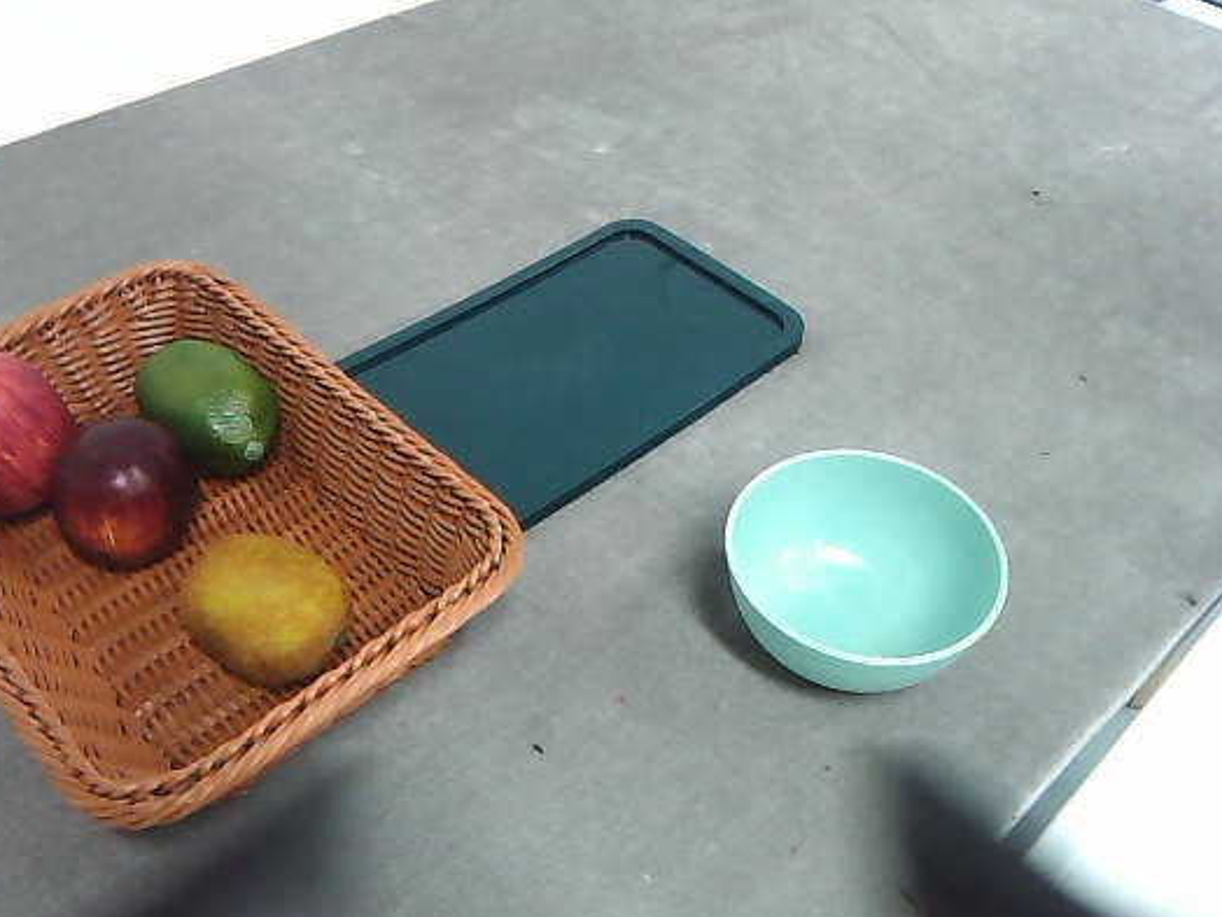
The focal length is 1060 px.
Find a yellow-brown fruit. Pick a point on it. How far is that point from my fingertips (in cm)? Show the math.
Where the fingertips would meet: pixel (628, 776), depth ≈ 12.3 cm
Yellow-brown fruit: pixel (264, 607), depth ≈ 42.7 cm
Forward = object depth - fingertip depth = 42.7 - 12.3 = 30.4 cm
Right of the fingertips ≈ -14.4 cm
Down from the fingertips ≈ 0.5 cm
Straight-line distance = sqrt(forward^2 + right^2 + down^2) = sqrt(30.4^2 + (-14.4)^2 + 0.5^2) = 33.6 cm
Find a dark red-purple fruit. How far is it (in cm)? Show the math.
Pixel: (124, 488)
Opposite edges: (100, 426), (146, 565)
Size in the image = sqrt((146 - 100)^2 + (565 - 426)^2) = 146 px
Real size ≈ 6.4 cm
Depth = focal length * real size / size in the image = 1060 * 6.4 / 146 = 46.5 cm
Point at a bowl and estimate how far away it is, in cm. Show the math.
Pixel: (871, 568)
Opposite edges: (763, 471), (954, 662)
Size in the image = sqrt((954 - 763)^2 + (662 - 471)^2) = 270 px
Real size ≈ 12.1 cm
Depth = focal length * real size / size in the image = 1060 * 12.1 / 270 = 47.5 cm
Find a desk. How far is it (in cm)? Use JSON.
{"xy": [626, 803], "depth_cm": 43.0}
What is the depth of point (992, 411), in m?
0.59
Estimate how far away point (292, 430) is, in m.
0.53
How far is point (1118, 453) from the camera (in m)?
0.57
